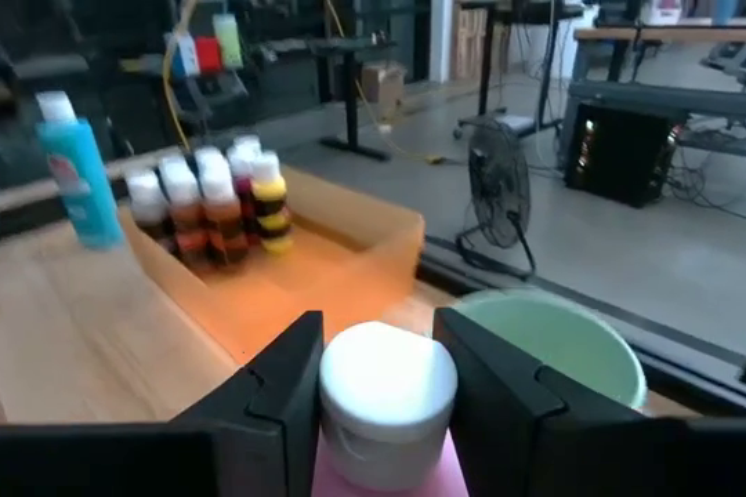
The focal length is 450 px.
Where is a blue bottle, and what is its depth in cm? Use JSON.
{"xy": [67, 138], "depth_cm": 45.0}
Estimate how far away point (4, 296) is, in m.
0.434
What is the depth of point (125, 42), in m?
3.147
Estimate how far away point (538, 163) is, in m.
2.990
